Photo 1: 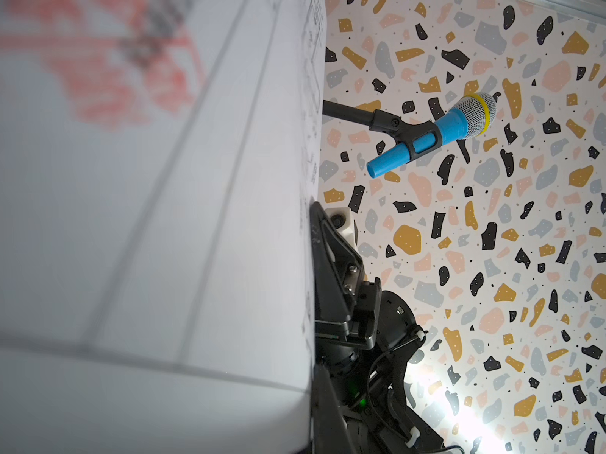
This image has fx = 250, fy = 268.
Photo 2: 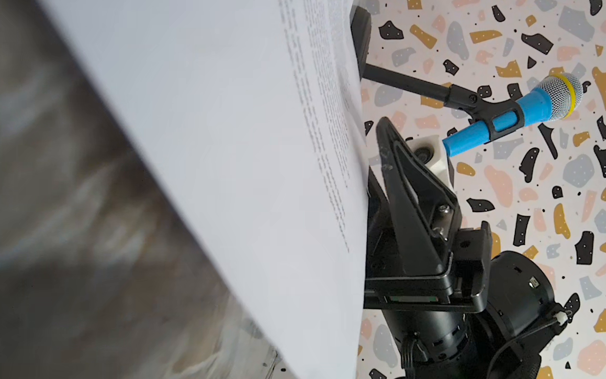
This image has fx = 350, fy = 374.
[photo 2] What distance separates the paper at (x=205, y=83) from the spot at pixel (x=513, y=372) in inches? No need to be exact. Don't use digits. eleven inches
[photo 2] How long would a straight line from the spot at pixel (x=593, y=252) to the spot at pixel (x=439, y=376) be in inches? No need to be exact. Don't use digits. twenty-one inches
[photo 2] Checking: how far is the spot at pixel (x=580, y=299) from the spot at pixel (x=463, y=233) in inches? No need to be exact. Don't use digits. twenty-one inches
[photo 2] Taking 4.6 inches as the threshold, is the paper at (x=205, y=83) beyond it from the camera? no
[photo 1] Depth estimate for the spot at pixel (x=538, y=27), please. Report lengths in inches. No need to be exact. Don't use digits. twenty inches
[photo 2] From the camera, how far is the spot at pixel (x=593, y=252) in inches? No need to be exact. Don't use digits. twenty-two inches
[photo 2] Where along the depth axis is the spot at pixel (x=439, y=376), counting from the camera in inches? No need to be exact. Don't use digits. nine inches
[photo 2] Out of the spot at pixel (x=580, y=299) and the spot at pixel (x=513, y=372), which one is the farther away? the spot at pixel (x=580, y=299)
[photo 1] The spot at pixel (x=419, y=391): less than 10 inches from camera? no
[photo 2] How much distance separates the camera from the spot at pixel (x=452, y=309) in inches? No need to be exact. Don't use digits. seven inches
